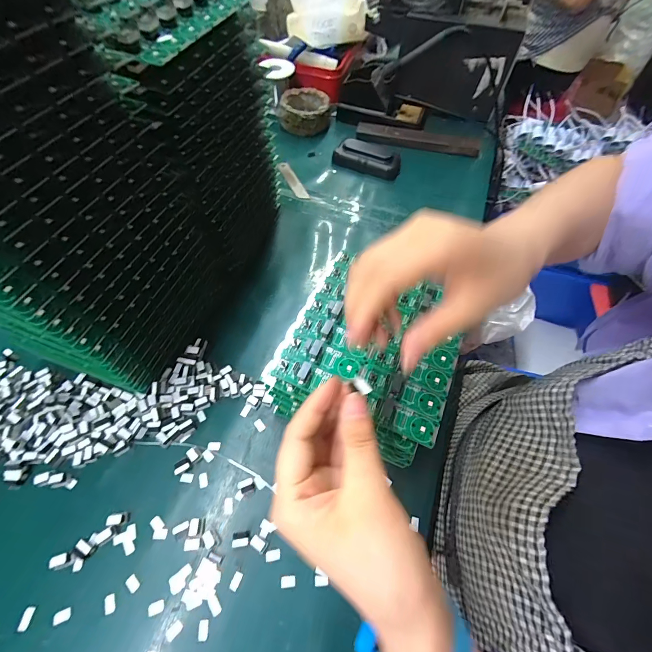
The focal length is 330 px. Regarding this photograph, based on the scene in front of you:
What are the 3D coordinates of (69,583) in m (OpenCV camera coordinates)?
(-0.204, 0.204, 0.260)

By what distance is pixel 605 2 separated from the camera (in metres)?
0.934

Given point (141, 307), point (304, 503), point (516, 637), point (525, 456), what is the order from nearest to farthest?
1. point (304, 503)
2. point (516, 637)
3. point (525, 456)
4. point (141, 307)

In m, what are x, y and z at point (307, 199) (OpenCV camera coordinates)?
(-0.028, -0.190, 0.492)

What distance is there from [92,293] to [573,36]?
145.0 cm

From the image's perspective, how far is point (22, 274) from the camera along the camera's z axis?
0.637 ft

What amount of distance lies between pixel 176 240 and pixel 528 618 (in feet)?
1.231

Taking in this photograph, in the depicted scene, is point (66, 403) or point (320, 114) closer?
point (66, 403)

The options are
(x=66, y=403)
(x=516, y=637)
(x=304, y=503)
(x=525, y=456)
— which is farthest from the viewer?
(x=66, y=403)

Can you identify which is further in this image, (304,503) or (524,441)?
(524,441)

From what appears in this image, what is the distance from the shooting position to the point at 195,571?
0.873ft

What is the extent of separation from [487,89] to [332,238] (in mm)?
397

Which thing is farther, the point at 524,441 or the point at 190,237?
the point at 190,237

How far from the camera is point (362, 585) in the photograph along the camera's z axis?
6.18 inches

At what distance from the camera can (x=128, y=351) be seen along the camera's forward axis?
0.931 feet

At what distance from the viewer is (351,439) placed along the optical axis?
6.81 inches

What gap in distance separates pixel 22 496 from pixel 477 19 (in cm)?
82.9

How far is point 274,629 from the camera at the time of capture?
0.249m

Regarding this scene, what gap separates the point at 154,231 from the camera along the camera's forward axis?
26.7 cm

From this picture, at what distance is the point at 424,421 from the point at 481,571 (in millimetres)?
105

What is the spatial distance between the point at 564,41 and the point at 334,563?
4.816 feet

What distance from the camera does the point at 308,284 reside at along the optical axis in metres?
0.418

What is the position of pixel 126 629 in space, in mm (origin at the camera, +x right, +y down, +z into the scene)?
(-151, 229, 247)
